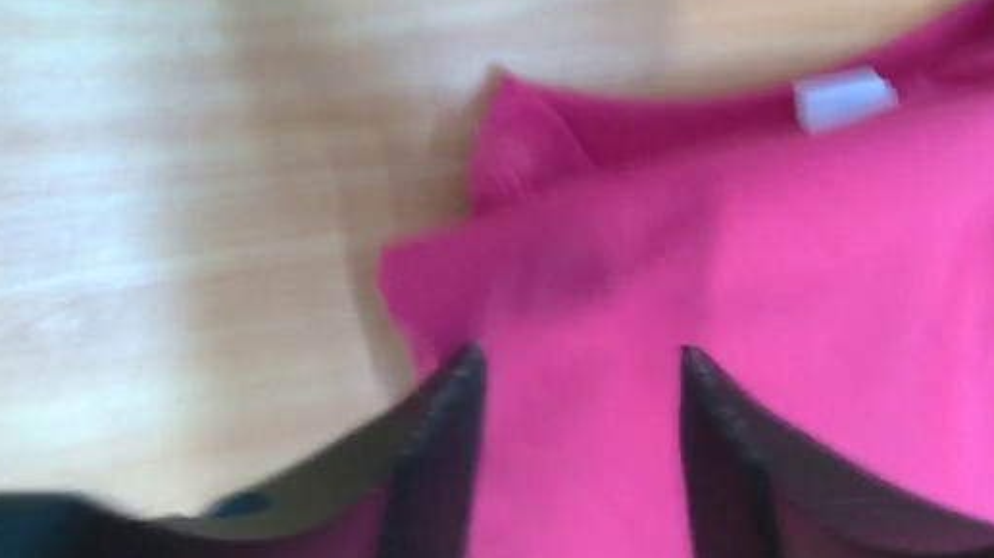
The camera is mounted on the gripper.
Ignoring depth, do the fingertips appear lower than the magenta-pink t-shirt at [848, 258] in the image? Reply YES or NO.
YES.

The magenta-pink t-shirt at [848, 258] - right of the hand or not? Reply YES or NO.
YES

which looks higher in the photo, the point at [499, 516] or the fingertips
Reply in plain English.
In the photo, the fingertips appear higher than the point at [499, 516].

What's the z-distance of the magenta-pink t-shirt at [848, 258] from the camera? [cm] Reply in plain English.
The magenta-pink t-shirt at [848, 258] lies at roughly 19.8 cm from the camera.

